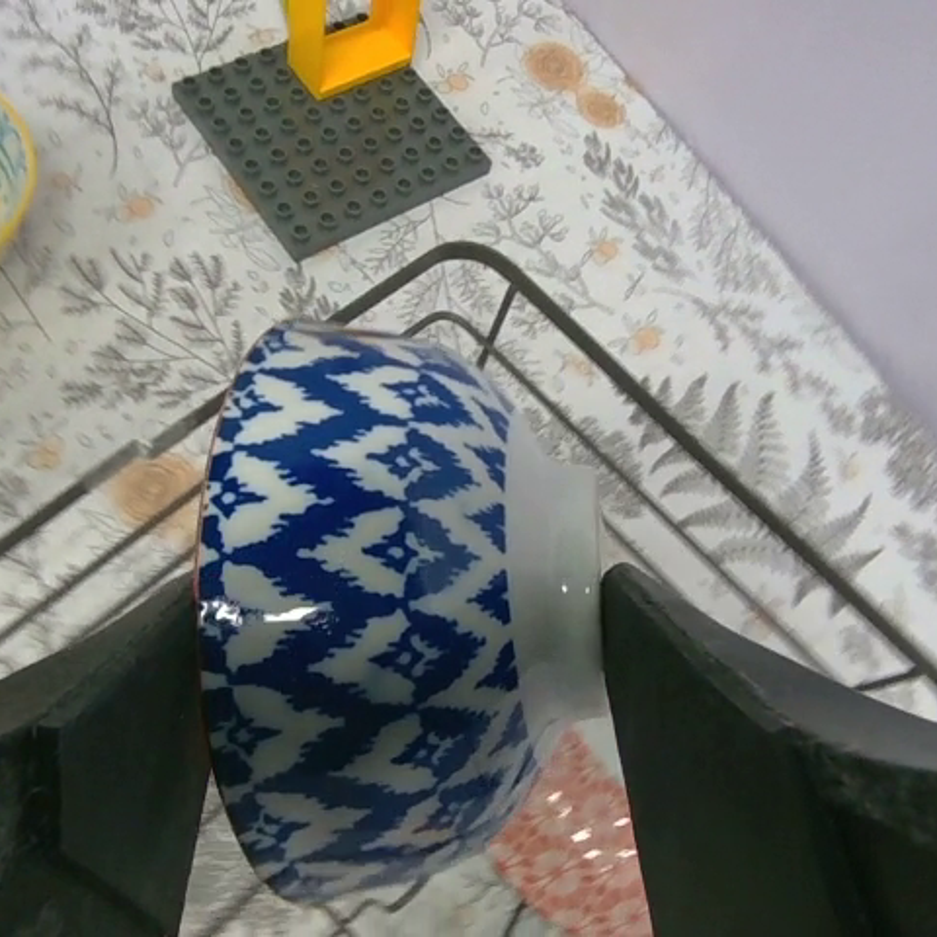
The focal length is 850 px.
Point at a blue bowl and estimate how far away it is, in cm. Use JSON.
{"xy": [366, 645], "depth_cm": 11.7}
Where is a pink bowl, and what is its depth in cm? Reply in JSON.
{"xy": [570, 840], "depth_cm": 25.1}
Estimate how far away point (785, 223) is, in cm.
47.6
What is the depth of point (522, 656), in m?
0.128
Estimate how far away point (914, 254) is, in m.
0.418
